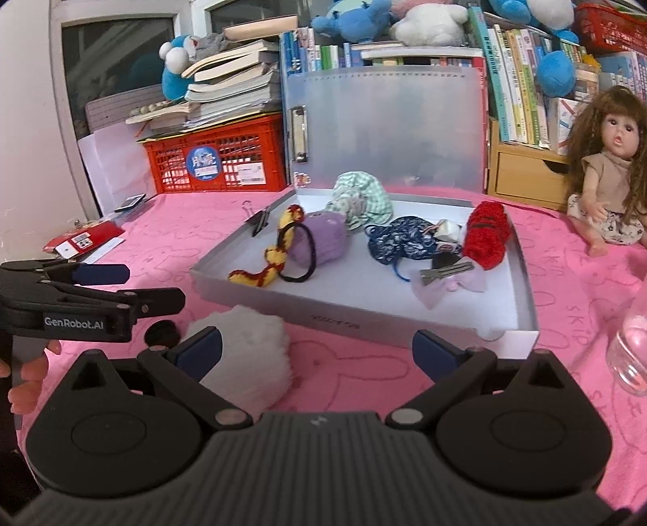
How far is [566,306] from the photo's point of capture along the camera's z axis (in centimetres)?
21.2

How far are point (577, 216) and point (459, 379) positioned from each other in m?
0.393

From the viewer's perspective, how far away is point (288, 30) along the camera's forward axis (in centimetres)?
42.7

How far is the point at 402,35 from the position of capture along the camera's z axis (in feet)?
1.326

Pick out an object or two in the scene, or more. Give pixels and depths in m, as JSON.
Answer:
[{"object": "green-and-white checked scrunchie", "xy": [360, 198], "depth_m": 0.358}, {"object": "white tray", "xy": [522, 291], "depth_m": 0.214}, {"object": "white fluffy pompom", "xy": [247, 356], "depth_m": 0.173}, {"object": "red knitted scrunchie", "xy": [487, 234], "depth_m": 0.259}, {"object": "navy patterned scrunchie", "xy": [400, 242], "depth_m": 0.293}, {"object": "lilac pouch", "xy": [324, 242], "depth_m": 0.301}]

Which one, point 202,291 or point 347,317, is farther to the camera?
point 202,291

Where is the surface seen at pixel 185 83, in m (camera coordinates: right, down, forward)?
(-0.299, -0.389, 0.544)

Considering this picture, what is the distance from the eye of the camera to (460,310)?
0.230 m

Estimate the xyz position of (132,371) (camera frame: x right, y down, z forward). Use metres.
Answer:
(-0.055, 0.033, 0.071)

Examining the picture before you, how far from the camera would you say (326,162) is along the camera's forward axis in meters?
0.490

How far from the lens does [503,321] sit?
21.2cm

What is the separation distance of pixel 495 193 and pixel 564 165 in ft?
0.456

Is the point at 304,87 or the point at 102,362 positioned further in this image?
the point at 304,87

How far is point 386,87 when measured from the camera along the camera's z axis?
41.3cm

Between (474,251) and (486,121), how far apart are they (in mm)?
250

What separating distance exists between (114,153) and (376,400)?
0.718 m

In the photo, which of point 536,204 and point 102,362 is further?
point 536,204

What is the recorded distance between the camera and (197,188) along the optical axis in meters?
0.633
